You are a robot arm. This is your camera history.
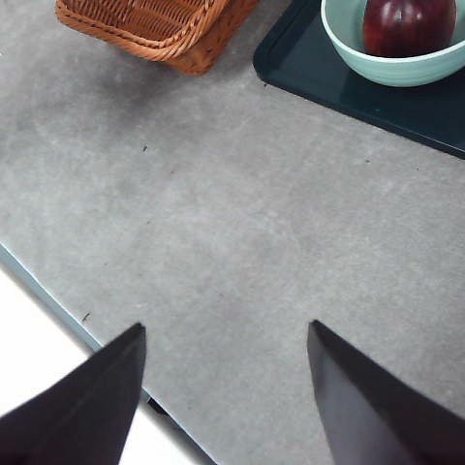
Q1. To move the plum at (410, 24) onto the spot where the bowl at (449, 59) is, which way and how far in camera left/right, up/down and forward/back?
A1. right by 1.8 centimetres / down by 2.9 centimetres / back by 1.6 centimetres

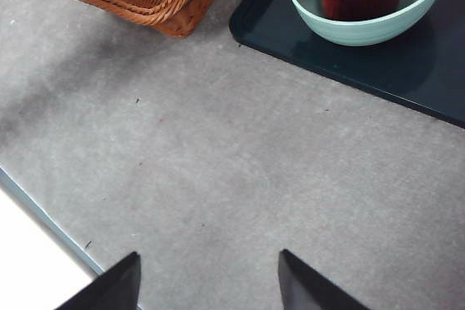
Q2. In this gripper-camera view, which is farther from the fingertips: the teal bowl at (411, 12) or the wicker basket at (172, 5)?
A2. the wicker basket

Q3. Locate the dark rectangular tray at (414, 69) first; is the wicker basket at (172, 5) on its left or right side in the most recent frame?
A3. left

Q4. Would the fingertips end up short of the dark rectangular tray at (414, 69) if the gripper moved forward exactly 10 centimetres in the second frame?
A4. yes

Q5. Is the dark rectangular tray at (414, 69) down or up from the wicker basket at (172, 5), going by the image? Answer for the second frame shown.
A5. down

